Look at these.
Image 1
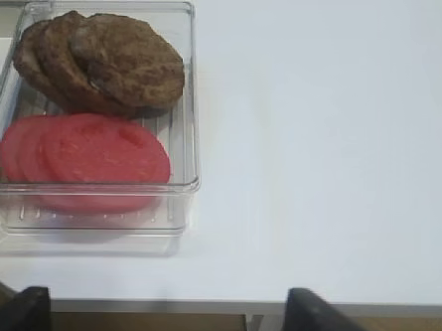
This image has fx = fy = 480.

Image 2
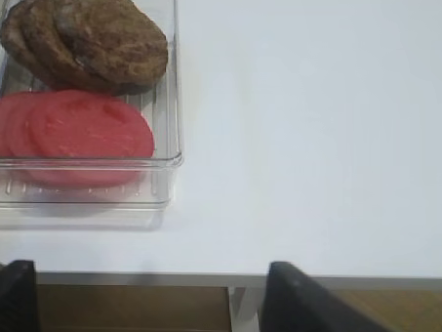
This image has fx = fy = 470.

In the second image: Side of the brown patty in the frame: left.
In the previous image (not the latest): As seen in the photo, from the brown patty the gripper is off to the right.
